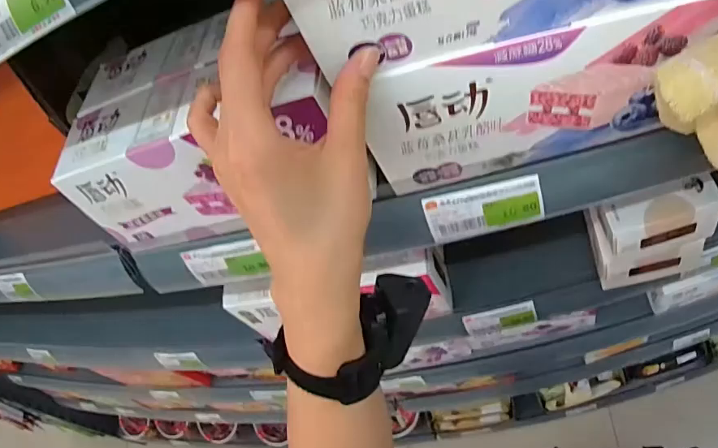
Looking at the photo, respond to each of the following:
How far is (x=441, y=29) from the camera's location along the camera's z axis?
8.98 inches

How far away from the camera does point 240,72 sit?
20.4cm

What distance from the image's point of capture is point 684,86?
190mm

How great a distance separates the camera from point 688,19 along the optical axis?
209 millimetres

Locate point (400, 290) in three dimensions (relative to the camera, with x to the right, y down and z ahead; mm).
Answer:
(25, 42, 313)

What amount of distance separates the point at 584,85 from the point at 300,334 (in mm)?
208

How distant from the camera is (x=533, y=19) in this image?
0.726ft

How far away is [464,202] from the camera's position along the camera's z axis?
33.4 centimetres

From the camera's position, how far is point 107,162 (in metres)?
0.310

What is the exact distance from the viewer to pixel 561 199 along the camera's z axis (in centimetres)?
32.9

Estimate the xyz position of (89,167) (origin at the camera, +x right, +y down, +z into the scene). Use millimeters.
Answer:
(-193, -28, 316)

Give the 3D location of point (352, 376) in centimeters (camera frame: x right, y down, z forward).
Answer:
(-0.7, 8.7, 27.9)

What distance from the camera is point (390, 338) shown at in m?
0.316

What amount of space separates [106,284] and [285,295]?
0.932 ft
